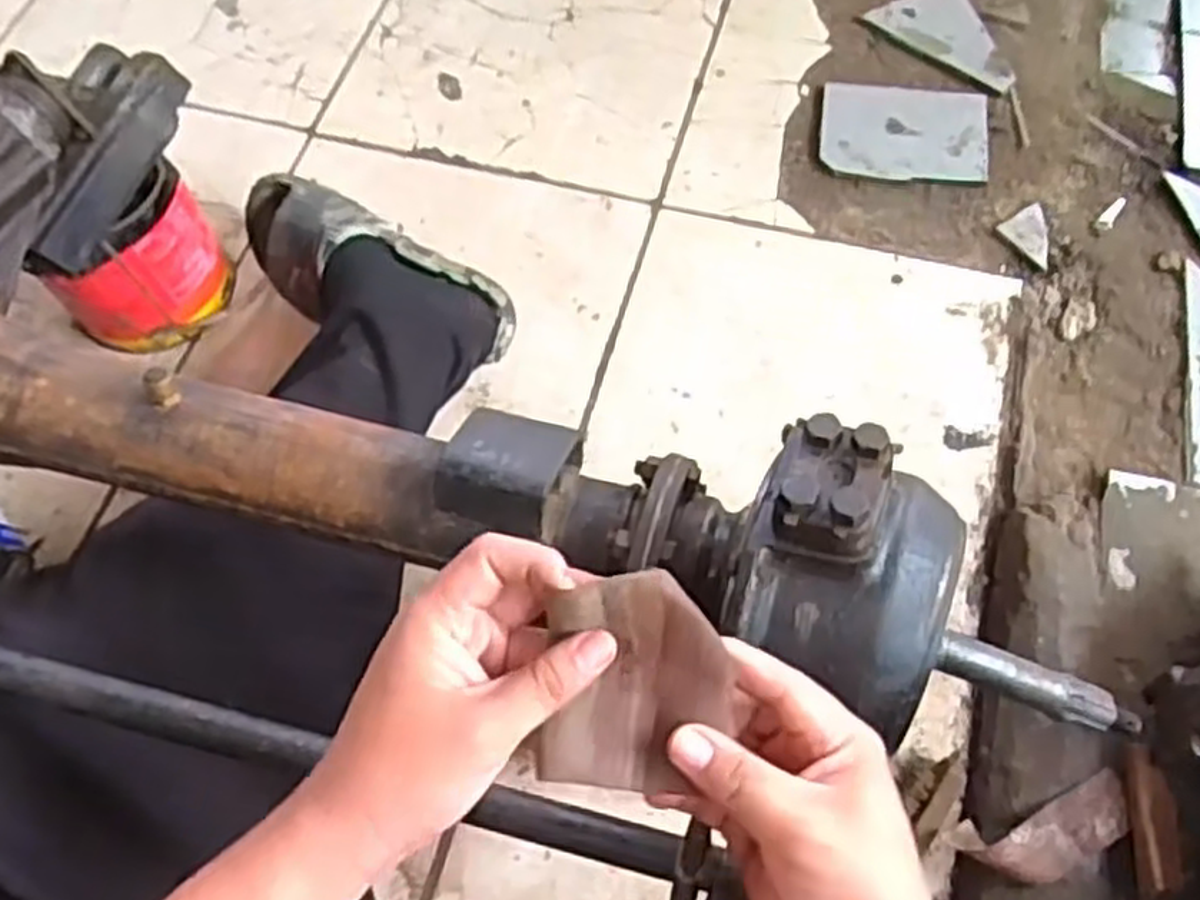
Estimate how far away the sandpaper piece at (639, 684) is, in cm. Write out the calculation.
Edges: (642, 570), (643, 795)
True span ≈ 9.6 cm
Span in pixels = sqrt((643 - 642)^2 + (795 - 570)^2) = 225 px
Focal length ≈ 990 px
Distance = focal length * true span / span in pixels = 990 * 9.6 / 225 = 42.2 cm
